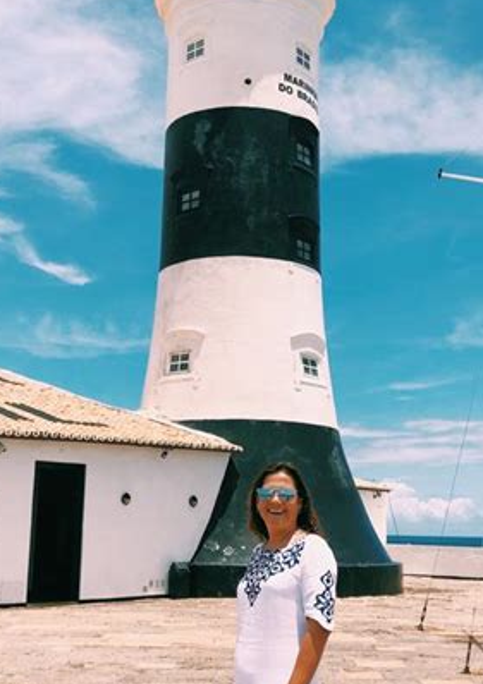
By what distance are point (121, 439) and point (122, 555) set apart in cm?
254

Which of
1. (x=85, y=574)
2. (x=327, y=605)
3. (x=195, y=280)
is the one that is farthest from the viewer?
(x=195, y=280)

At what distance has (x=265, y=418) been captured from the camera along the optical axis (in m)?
20.2

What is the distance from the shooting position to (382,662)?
10261 millimetres

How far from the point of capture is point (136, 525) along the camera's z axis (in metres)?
18.3

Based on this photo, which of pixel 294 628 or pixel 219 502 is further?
pixel 219 502

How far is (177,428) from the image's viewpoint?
65.5 feet

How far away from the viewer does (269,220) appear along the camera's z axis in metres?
20.8

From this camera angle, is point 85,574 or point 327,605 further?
point 85,574

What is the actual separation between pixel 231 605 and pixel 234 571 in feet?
4.44

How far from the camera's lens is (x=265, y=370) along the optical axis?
2027 cm

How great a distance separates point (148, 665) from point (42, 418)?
9292 millimetres

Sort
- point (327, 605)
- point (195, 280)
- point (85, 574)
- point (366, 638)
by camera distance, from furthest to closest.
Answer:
point (195, 280)
point (85, 574)
point (366, 638)
point (327, 605)

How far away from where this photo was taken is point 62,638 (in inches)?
479

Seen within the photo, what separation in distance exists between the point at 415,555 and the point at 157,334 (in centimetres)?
1481

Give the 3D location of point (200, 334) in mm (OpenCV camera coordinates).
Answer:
(-981, -185, 20546)

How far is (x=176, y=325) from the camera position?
68.9ft

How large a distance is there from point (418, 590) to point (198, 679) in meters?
14.8

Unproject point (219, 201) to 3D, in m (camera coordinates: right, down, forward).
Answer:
(-0.54, -3.43, 20.95)

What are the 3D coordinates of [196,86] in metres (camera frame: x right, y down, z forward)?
(-1.14, -6.55, 21.94)

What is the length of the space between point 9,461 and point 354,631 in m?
7.57

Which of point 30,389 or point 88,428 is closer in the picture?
point 88,428

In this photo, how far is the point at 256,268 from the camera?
810 inches
